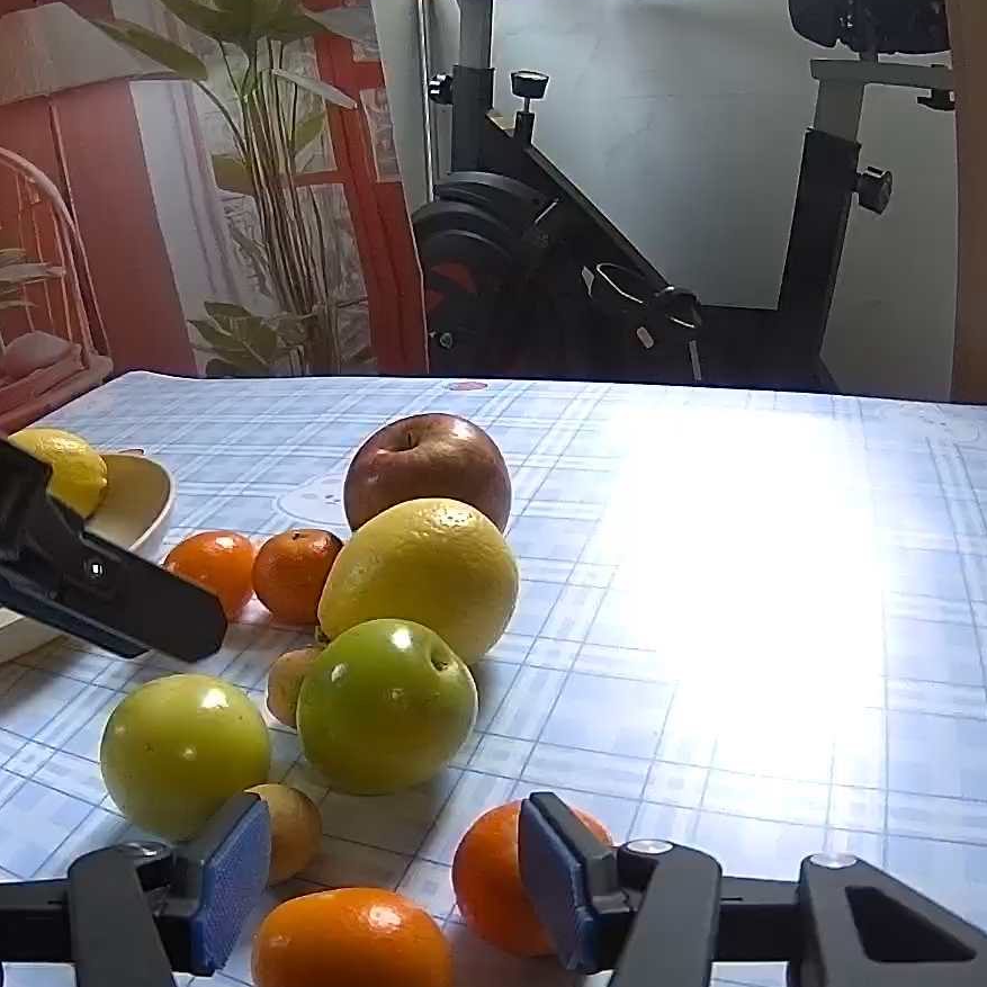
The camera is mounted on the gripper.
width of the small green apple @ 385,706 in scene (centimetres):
4.9
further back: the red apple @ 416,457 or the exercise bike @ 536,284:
exercise bike
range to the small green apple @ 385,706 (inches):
8.6
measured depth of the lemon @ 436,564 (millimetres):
253
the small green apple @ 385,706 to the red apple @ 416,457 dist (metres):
0.114
